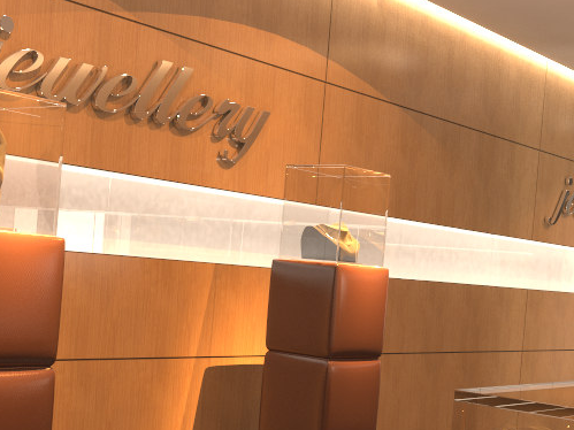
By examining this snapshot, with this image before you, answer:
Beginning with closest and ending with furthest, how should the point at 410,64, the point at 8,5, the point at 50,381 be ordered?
the point at 50,381 < the point at 8,5 < the point at 410,64

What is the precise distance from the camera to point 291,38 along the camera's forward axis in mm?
6036

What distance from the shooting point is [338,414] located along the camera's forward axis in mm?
5148

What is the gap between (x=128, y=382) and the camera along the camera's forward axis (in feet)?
17.0

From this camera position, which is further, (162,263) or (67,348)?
(162,263)

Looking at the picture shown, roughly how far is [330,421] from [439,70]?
3055mm

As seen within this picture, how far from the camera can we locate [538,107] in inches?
327

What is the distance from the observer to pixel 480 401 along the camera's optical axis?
2.08 metres

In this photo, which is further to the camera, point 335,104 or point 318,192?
point 335,104

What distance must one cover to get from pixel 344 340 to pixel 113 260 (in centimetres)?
122

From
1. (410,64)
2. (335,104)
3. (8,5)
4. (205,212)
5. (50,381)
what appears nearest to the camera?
(50,381)

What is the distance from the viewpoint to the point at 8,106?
12.4 feet

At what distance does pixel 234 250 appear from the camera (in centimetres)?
573

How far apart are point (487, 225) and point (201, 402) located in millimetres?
3118

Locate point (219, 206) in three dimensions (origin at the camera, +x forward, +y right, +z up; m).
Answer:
(5.64, -0.37, 0.04)

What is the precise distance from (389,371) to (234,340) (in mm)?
1540

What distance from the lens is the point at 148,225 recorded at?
17.3 ft

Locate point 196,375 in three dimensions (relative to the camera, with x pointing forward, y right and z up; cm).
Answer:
(553, -49, -87)

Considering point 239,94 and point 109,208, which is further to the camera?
point 239,94

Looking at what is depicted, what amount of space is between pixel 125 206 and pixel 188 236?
440 mm

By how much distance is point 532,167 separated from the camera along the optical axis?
8.26m

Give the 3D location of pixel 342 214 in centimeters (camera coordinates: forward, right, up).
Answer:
(520, 28, 0)

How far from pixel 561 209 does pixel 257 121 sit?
3799mm
